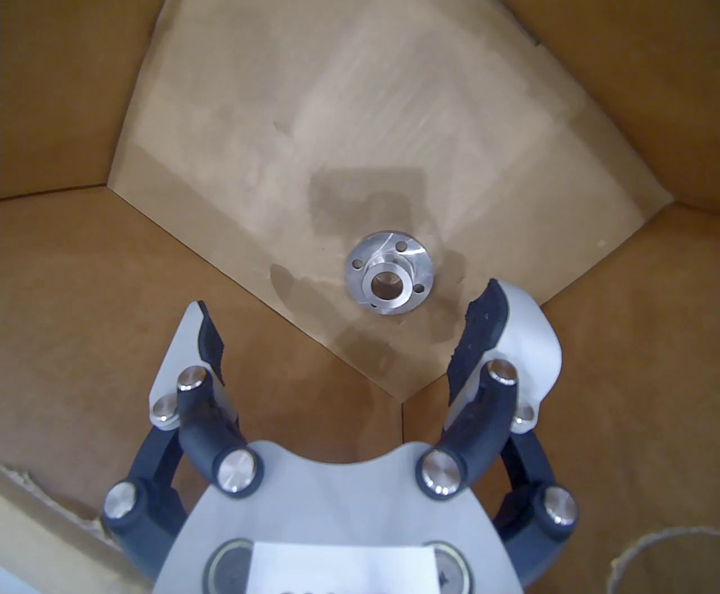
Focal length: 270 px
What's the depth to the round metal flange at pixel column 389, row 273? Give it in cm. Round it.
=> I'd estimate 17 cm.
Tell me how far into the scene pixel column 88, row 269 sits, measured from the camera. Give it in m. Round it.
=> About 0.14 m from the camera.
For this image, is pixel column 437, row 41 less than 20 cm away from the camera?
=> yes
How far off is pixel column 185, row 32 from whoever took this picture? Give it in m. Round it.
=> Its depth is about 0.14 m.
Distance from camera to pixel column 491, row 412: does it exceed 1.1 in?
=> yes
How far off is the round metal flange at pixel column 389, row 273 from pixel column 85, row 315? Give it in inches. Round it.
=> Just about 6 in.
